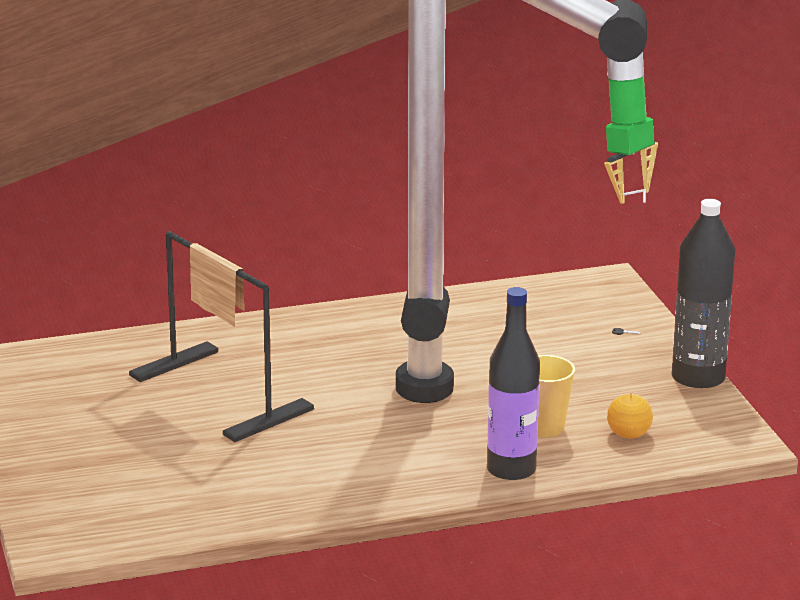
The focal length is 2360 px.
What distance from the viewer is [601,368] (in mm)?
3888

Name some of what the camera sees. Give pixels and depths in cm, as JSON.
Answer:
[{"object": "bottle", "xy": [703, 301], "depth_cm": 375.9}]

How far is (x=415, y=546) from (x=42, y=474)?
1.31 meters

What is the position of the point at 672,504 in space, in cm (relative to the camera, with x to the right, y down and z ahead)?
(56.4, 42.4, 488.2)

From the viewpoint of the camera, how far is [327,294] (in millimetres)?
5727

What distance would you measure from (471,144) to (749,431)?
2.94 meters

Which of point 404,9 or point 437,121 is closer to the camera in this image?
point 437,121

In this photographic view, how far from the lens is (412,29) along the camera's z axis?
3521 millimetres

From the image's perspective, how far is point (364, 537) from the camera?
3.47 meters

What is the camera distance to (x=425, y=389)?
3.77 meters

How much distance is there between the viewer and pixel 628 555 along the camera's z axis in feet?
15.45

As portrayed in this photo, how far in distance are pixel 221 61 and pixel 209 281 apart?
123.18 inches

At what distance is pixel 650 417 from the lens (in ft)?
12.02

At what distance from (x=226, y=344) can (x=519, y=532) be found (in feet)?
3.48

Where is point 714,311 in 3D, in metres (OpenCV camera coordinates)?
(0.503, 0.018, 3.769)

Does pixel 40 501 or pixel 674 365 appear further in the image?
pixel 674 365

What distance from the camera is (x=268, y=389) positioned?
12.103ft

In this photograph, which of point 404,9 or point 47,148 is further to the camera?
point 404,9
